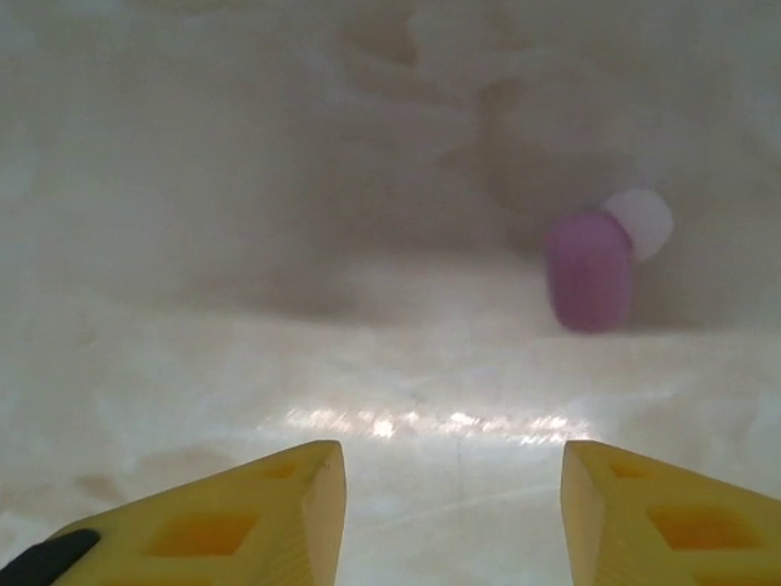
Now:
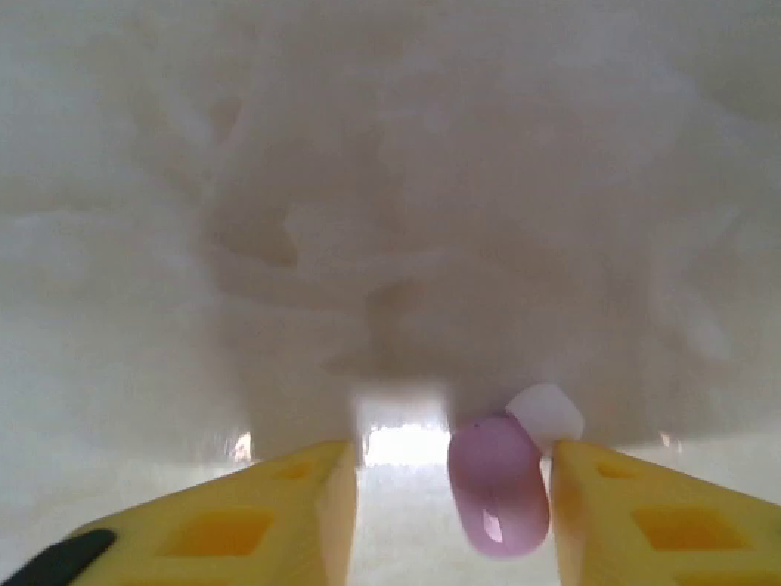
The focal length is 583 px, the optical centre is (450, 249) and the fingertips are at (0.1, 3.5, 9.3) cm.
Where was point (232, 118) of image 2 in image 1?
out of view
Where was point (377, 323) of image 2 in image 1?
[485, 121]
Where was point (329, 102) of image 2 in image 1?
out of view
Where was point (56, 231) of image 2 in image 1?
[214, 30]
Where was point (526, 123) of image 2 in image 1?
out of view
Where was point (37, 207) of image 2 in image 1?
[200, 7]
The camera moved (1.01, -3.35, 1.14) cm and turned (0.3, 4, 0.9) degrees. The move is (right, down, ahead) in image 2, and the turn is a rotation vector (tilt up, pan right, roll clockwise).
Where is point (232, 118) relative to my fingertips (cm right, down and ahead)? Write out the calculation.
Match in image 1: out of view, so can't triangulate
Depth by eye ≈ 8.0 cm
Right of the camera = (x - centre x) * depth / focal length = (232 - 450) * 8.0 / 583 = -3.0 cm
Down from the camera = (y - centre y) * depth / focal length = (118 - 249) * 8.0 / 583 = -1.8 cm
Offset = (right, down, depth) - fingertips = (-3.0, -1.8, 8.0) - (0.1, 3.5, 9.3) = (-3.1, -5.3, -1.3) cm
Would the fingertips close on that exact spot? no
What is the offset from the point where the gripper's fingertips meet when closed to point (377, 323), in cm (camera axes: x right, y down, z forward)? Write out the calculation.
Match in image 1: (485, 121)
Lens distortion: small
With the camera's turn undone = (485, 121) rotated by (-0.3, -4, -0.9) degrees = (442, 124)
Parallax in y = 124 - 323 = -199 px
Pixels from centre = 124 - 249 = -125 px
Depth = (focal length * move down - pixels from centre * move ahead) / parallax = (583 * (-3.35) - (-125) * 1.14) / (-199) = (-1953.05 - (-142.5)) / (-199) = -1810.55 / (-199) = 9.1 cm
Right of the camera = (x - centre x) * depth / focal length = (377 - 450) * 9.1 / 583 = -1.1 cm
Down from the camera = (y - centre y) * depth / focal length = (323 - 249) * 9.1 / 583 = 1.2 cm
Offset = (right, down, depth) - fingertips = (-1.1, 1.2, 9.1) - (0.1, 3.5, 9.3) = (-1.2, -2.3, -0.2) cm
Would the fingertips close on that exact spot? no
